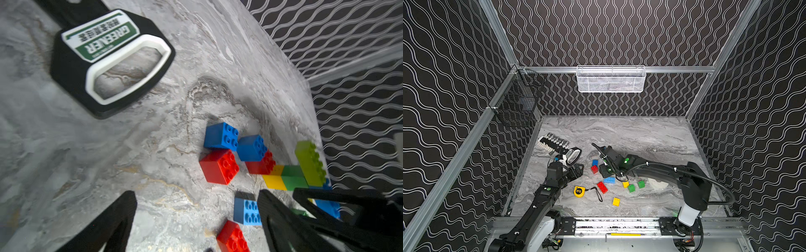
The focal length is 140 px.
Q1. Quick one: lateral offset from the jaws to the lime brick near (309,166) (centimetres)?
A1. 17.8 cm right or so.

Q2. how far in front of the tool tip is the lime brick near (309,166), along the approach
In centimetres, please.
A2. The lime brick near (309,166): 10.7 cm.

